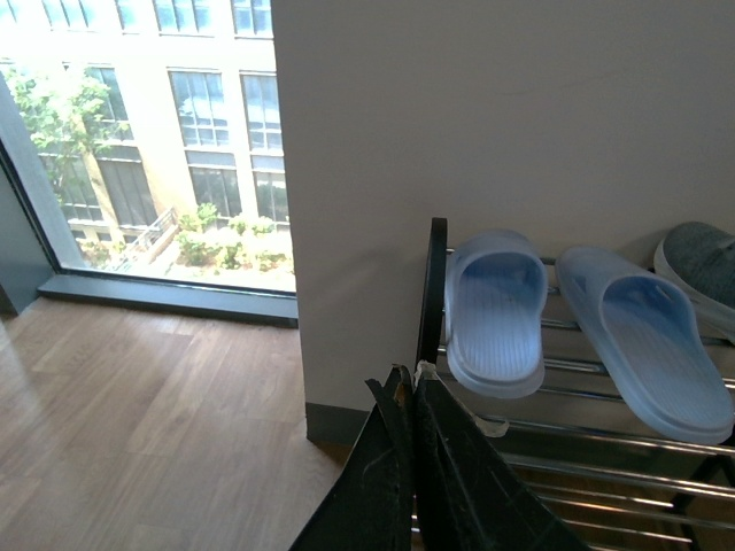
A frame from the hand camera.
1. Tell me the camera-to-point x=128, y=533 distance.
28.9 inches.
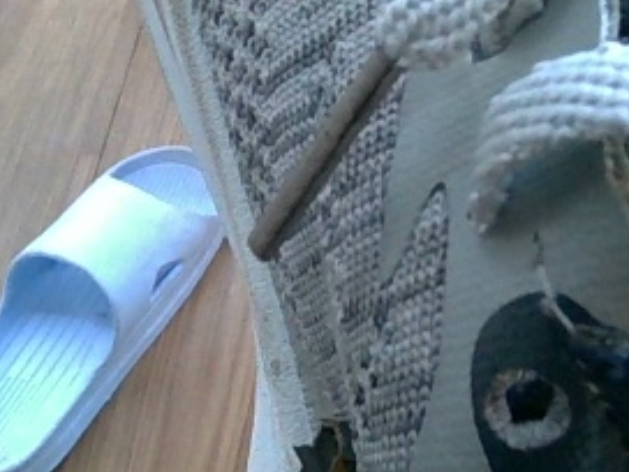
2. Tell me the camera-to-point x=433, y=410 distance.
2.7 inches.
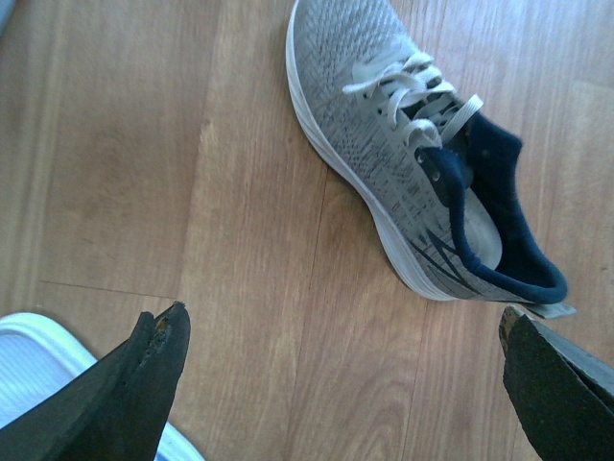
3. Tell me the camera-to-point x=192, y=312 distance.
11.6 inches.
